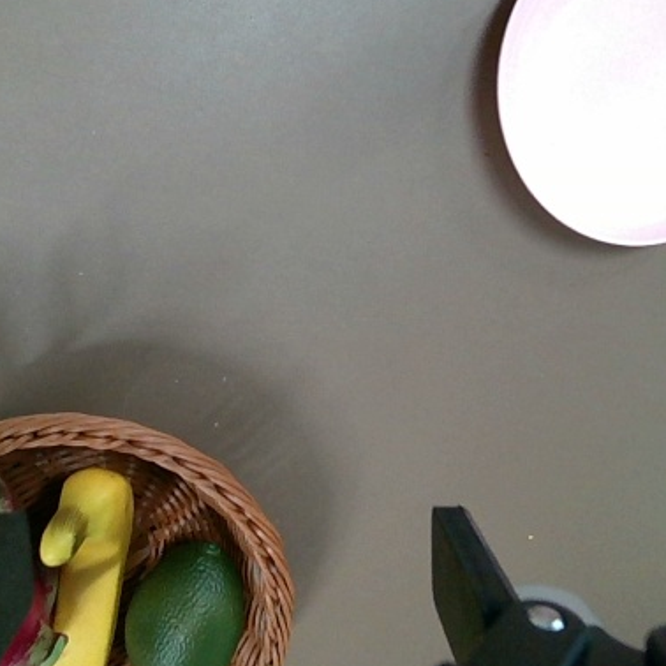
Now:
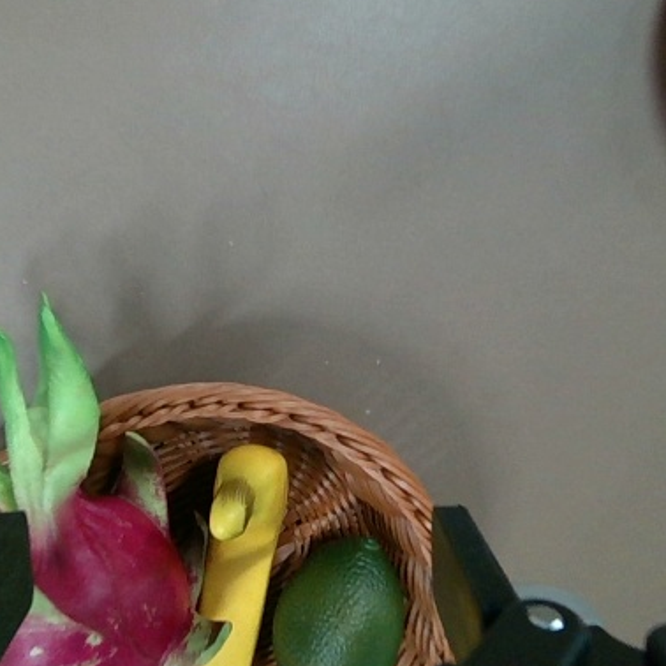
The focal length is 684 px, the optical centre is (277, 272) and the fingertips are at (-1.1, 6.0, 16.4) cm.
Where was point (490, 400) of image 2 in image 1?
[329, 411]
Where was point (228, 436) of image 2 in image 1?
[84, 453]
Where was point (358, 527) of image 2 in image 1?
[208, 530]
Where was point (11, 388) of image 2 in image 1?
out of view
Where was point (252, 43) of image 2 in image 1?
[94, 84]
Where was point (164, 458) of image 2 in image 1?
[19, 478]
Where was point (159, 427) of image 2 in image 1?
[7, 454]
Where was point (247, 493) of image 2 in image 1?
[78, 520]
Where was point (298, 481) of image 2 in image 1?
[151, 492]
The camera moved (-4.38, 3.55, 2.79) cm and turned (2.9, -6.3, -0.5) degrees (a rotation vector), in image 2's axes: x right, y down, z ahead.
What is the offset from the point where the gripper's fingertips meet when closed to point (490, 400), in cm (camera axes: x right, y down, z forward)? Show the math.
In image 1: (329, 411)
Lens distortion: small
With the camera's turn undone = (329, 411) rotated by (-2.9, 6.3, 0.5) degrees = (405, 451)
Disparity in x = 405 - 490 = -85 px
Pixels from centre = 405 - 277 = 128 px
Depth = (focal length * move right - pixels from centre * move ahead) / disparity = (684 * (-4.38) - 128 * 2.79) / (-85) = (-2995.92 - 357.12) / (-85) = -3353.04 / (-85) = 39.4 cm
Right of the camera = (x - centre x) * depth / focal length = (490 - 277) * 39.4 / 684 = 12.3 cm
Down from the camera = (y - centre y) * depth / focal length = (400 - 272) * 39.4 / 684 = 7.4 cm
Offset = (right, down, depth) - fingertips = (12.3, 7.4, 39.4) - (-1.1, 6.0, 16.4) = (13.4, 1.4, 23.0) cm
Between the fingers? no
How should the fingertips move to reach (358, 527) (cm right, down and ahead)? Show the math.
In image 1: (208, 530)
Lens distortion: small
With the camera's turn undone = (208, 530) rotated by (-2.9, 6.3, 0.5) degrees = (280, 569)
Disparity in x = 280 - 358 = -78 px
Pixels from centre = 280 - 277 = 3 px
Depth = (focal length * move right - pixels from centre * move ahead) / disparity = (684 * (-4.38) - 3 * 2.79) / (-78) = (-2995.92 - 8.37) / (-78) = -3004.29 / (-78) = 38.5 cm
Right of the camera = (x - centre x) * depth / focal length = (358 - 277) * 38.5 / 684 = 4.6 cm
Down from the camera = (y - centre y) * depth / focal length = (527 - 272) * 38.5 / 684 = 14.4 cm
Offset = (right, down, depth) - fingertips = (4.6, 14.4, 38.5) - (-1.1, 6.0, 16.4) = (5.7, 8.4, 22.1) cm
Between the fingers? no
